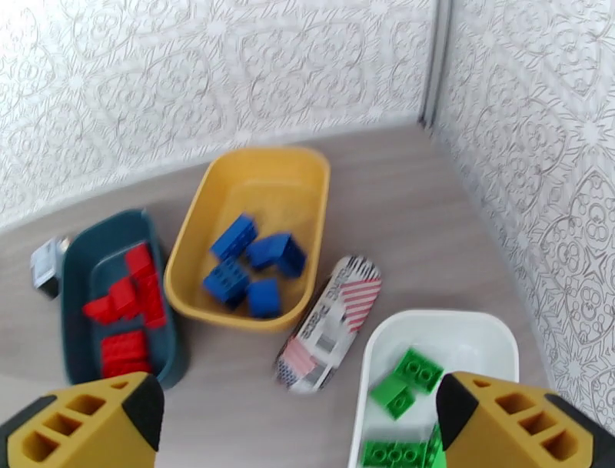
Input: How far is the spot at column 360, row 294 from me, looking through this camera in m? Digits only.
Output: 0.34
Input: How far is the striped flat packet at pixel column 331, row 323 from me, looking through this camera in m? Digits only.
Output: 0.32
Input: How far is the blue bricks at pixel column 264, row 251 from me, looking through this camera in m? Digits only.
Output: 0.38
Input: How far is the spot at column 70, row 135 from me, looking through this camera in m? Digits only.
Output: 0.44
Input: How far is the spot at column 484, row 32 from me, looking through this camera in m? Digits only.
Output: 0.34
Input: How far is the spot at column 134, row 426 from me, looking through this camera in m? Digits only.
Output: 0.07
Input: Compute the depth of the spot at column 368, row 313 in camera coordinates. Answer in m. Digits only.
Output: 0.36
Input: How far away does the spot at column 203, row 344 sit from the point where this was shot in m? Digits only.
Output: 0.35
